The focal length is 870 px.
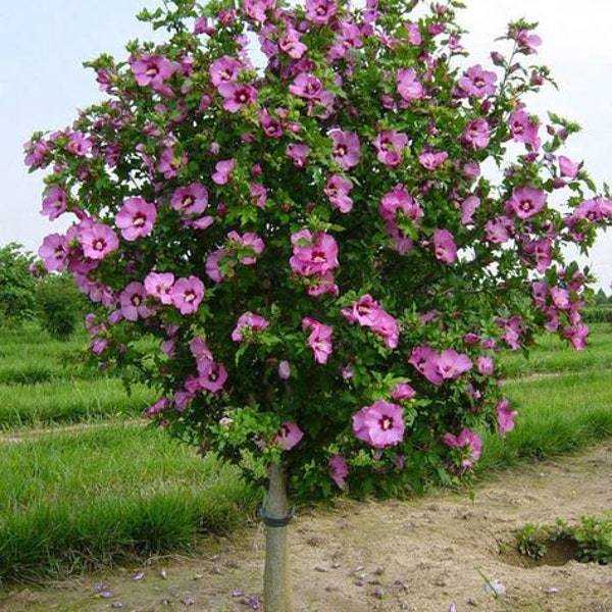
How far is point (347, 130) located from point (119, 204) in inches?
32.5

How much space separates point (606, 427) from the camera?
26.1 ft

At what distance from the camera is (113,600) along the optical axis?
383cm

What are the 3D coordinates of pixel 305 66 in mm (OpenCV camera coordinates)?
(-2, -777, 2818)

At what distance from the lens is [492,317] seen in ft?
9.64

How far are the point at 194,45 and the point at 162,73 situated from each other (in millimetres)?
159

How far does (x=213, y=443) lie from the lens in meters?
3.13

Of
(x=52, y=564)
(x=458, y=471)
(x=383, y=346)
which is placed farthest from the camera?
(x=52, y=564)

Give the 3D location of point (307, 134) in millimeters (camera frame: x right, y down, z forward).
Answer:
(5, -523, 2641)

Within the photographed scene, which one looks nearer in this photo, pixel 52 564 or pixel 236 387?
pixel 236 387

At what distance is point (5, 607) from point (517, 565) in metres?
2.67

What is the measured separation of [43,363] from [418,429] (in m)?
9.30

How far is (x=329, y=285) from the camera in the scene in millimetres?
2592

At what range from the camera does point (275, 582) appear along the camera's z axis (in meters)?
3.45

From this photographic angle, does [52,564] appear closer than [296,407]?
No

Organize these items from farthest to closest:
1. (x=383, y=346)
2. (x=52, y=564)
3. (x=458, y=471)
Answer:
1. (x=52, y=564)
2. (x=458, y=471)
3. (x=383, y=346)

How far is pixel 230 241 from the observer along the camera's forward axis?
2.58 m

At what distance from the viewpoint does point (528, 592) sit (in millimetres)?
4031

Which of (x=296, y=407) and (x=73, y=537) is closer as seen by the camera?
(x=296, y=407)

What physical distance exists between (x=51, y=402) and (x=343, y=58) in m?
6.22

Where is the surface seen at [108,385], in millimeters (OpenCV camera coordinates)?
(-2174, 871, 9562)

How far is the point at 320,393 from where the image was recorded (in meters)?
2.94

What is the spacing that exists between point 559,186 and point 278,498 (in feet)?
5.14
